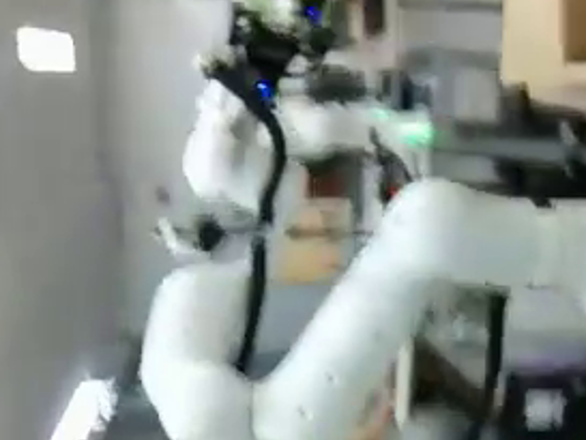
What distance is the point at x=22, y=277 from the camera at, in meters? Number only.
4.143
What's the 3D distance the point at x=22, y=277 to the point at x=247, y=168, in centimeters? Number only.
334.6
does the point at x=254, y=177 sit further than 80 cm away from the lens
yes
